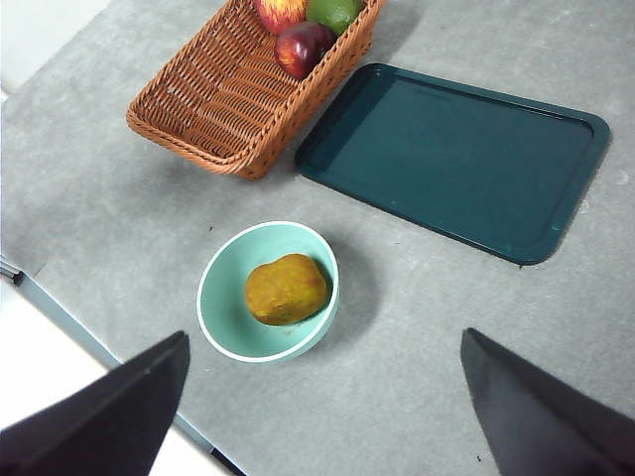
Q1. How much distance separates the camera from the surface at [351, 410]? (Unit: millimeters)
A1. 349

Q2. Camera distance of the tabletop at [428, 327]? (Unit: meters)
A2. 0.36

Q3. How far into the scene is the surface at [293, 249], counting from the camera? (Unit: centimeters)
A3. 40

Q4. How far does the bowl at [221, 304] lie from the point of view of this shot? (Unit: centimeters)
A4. 37

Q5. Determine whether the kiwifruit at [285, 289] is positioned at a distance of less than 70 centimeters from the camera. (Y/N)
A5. Y

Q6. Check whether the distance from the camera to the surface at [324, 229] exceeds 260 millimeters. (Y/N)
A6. Y

